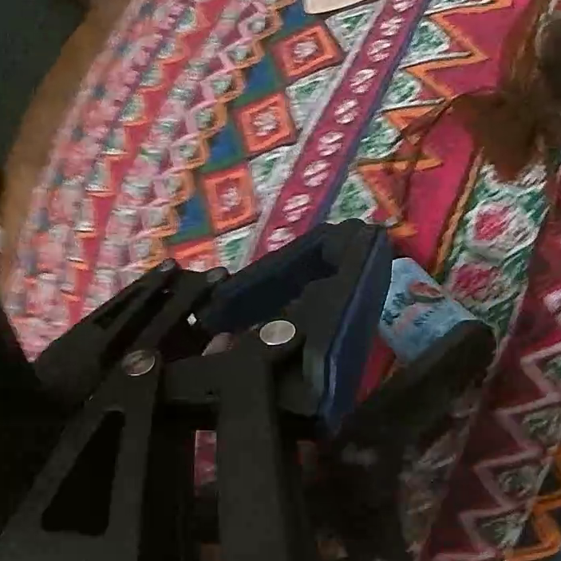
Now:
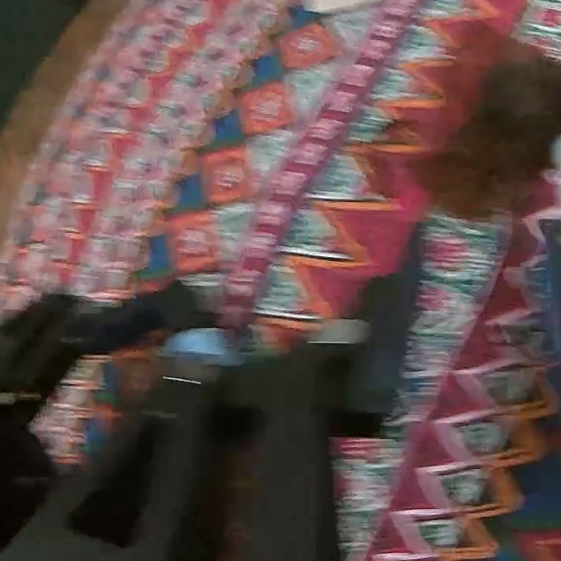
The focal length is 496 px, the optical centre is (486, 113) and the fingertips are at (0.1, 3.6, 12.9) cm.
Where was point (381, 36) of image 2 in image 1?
[384, 35]
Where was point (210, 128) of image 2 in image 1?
[205, 146]
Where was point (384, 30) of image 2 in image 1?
[387, 28]
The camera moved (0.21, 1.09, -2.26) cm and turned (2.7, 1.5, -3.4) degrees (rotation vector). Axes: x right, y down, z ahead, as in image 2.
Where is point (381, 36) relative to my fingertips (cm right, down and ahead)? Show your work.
Match in image 1: (384, 35)
Lens distortion: small
Without the rotation = (384, 35) rotated by (-2.7, -1.5, 3.4) degrees = (375, 52)
Shift in y = 52 - 36 = 16 px
Pixels from centre = 52 - 113 = -61 px
Depth = (focal length × move down - pixels from centre × move ahead) / shift = (496 × 1.09 - (-61) × (-2.26)) / 16 = (540.64 - 137.86) / 16 = 402.78 / 16 = 25.2 cm
Right of the camera ≈ -5.5 cm
Down from the camera ≈ -4.0 cm
Offset = (right, down, depth) - fingertips = (-5.5, -4.0, 25.2) - (0.1, 3.6, 12.9) = (-5.6, -7.6, 12.3) cm
Would the fingertips close on that exact spot? no
